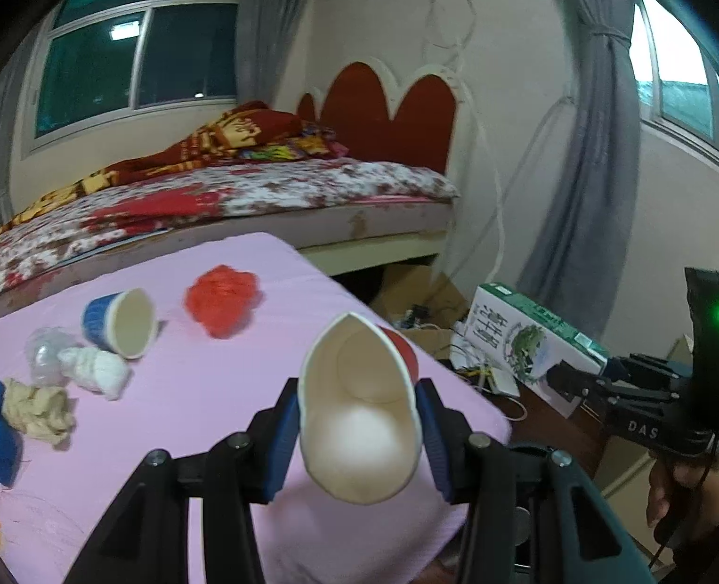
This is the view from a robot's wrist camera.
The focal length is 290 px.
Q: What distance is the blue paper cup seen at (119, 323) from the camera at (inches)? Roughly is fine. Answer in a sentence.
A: The estimated depth of the blue paper cup seen at (119, 323) from the camera is 8 in.
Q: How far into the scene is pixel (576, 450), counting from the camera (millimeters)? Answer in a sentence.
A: From where the picture was taken, pixel (576, 450) is about 598 mm away.
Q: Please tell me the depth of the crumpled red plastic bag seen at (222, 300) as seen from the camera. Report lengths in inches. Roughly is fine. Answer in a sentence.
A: The crumpled red plastic bag seen at (222, 300) has a depth from the camera of 11 in.
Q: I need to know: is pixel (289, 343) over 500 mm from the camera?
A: no
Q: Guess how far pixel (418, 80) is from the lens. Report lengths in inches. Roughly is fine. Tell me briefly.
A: The distance between the lens and pixel (418, 80) is 37 in.
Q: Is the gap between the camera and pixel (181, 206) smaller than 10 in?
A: no
